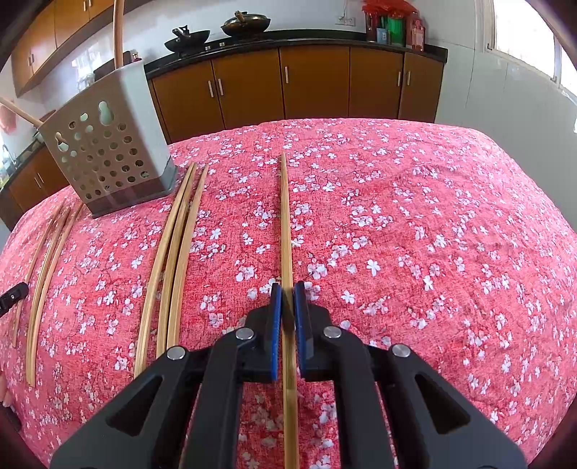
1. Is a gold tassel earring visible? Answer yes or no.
no
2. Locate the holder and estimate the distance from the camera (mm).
(108, 144), 148 millimetres
